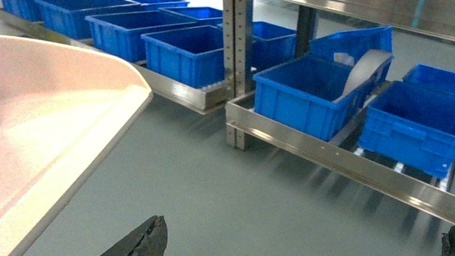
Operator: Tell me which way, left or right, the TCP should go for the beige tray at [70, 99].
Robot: Aligning the TCP with the beige tray at [70, 99] requires a shift to the left.
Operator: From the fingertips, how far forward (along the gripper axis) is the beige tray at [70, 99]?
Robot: The remaining forward travel before the fingers are even with the beige tray at [70, 99] is 0.180 m.
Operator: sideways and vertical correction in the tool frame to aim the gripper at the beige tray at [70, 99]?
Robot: The alignment correction needed for the beige tray at [70, 99] in the gripper frame is 0.180 m left and 0.039 m down.
